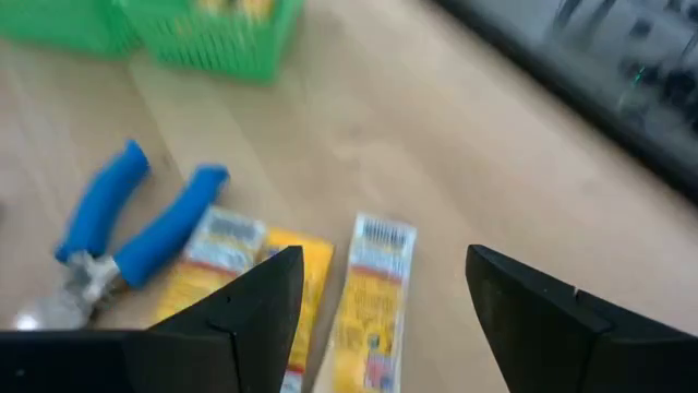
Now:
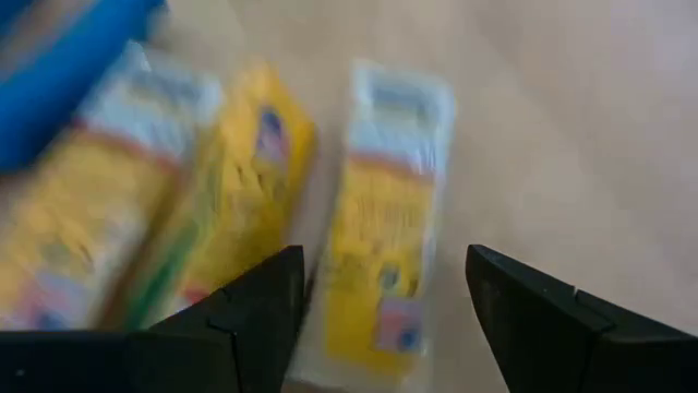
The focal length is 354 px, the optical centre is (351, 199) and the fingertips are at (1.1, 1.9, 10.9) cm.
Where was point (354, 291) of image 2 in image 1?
[352, 350]
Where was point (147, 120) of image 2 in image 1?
[223, 251]
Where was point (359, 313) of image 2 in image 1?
[354, 364]
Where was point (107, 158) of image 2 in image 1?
[201, 277]
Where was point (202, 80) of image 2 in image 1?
[254, 223]
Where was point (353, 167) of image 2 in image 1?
[353, 274]
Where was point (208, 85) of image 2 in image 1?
[258, 224]
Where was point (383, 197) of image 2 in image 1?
[371, 292]
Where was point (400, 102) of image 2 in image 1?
[383, 235]
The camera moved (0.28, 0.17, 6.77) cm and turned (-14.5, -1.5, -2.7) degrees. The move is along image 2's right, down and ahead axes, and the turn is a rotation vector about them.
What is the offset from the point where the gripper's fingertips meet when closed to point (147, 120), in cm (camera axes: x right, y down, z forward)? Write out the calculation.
In image 1: (223, 251)
Lens distortion: small
Without the rotation = (223, 251) rotated by (14.5, 1.5, 2.7) degrees = (234, 155)
Parallax in x = 234 − 147 = 87 px
Pixels from centre = 234 − 351 = -117 px
Depth = (focal length × move right − pixels from centre × move ahead) / parallax = (354 × 0.28 − (-117) × 6.77) / 87 = (99.12 − (-792.09)) / 87 = 891.21 / 87 = 10.2 cm
Right of the camera = (x − centre x) × depth / focal length = (147 − 351) × 10.2 / 354 = -5.9 cm
Down from the camera = (y − centre y) × depth / focal length = (120 − 199) × 10.2 / 354 = -2.3 cm
Offset = (right, down, depth) − fingertips = (-5.9, -2.3, 10.2) − (1.1, 1.9, 10.9) = (-7.0, -4.2, -0.7) cm
Between the fingers? no
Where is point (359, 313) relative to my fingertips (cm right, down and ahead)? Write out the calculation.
In image 1: (354, 364)
Lens distortion: small
Without the rotation = (354, 364) rotated by (14.5, 1.5, 2.7) degrees = (358, 265)
Parallax in y = 265 − 313 = -48 px
Pixels from centre = 265 − 199 = 66 px
Depth = (focal length × move down − pixels from centre × move ahead) / parallax = (354 × 0.17 − 66 × 6.77) / (-48) = (60.18 − 446.82) / (-48) = -386.64 / (-48) = 8.1 cm
Right of the camera = (x − centre x) × depth / focal length = (359 − 351) × 8.1 / 354 = 0.2 cm
Down from the camera = (y − centre y) × depth / focal length = (313 − 199) × 8.1 / 354 = 2.6 cm
Offset = (right, down, depth) − fingertips = (0.2, 2.6, 8.1) − (1.1, 1.9, 10.9) = (-0.9, 0.7, -2.8) cm
Between the fingers? maybe
